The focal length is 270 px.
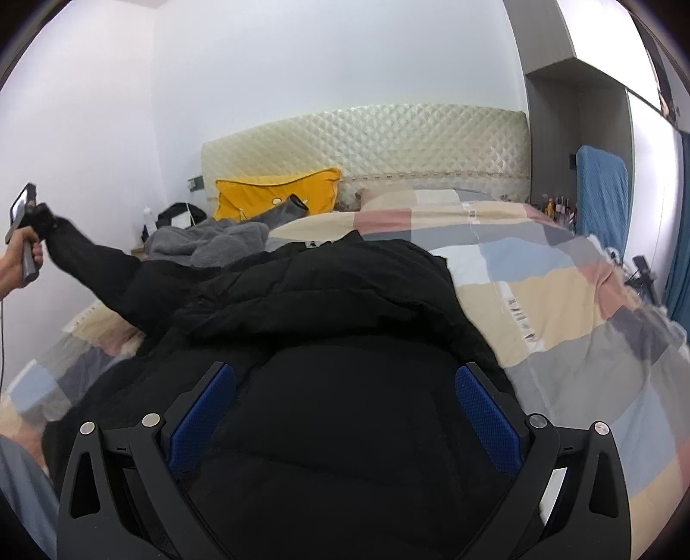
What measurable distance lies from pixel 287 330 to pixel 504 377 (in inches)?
10.13

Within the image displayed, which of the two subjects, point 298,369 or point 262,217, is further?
point 262,217

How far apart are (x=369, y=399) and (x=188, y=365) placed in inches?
9.17

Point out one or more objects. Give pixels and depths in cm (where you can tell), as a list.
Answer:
- grey fleece garment (207, 241)
- checked bedcover (538, 301): 39.0 cm
- quilted headboard (388, 142): 105.6 cm
- yellow pillow (276, 194): 110.6 cm
- large black padded jacket (345, 301): 31.0 cm

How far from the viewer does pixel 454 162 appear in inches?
40.59

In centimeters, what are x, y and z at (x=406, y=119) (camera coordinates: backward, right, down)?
(-99.5, 28.9, -74.9)

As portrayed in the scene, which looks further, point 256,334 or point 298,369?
point 256,334

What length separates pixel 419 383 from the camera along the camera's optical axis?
0.826ft

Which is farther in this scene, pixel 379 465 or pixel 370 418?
pixel 370 418

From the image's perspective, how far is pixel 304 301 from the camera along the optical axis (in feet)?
1.043

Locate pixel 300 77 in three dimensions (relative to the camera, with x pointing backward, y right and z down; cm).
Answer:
(-101.6, -21.1, -105.5)

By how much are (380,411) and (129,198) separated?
1.744 metres

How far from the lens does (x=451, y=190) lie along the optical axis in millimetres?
947

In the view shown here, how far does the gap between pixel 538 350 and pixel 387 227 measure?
57.1 cm

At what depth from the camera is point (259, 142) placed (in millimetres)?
1136

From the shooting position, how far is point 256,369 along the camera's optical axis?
0.274 meters

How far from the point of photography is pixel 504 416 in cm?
6.7

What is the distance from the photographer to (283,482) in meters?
0.144
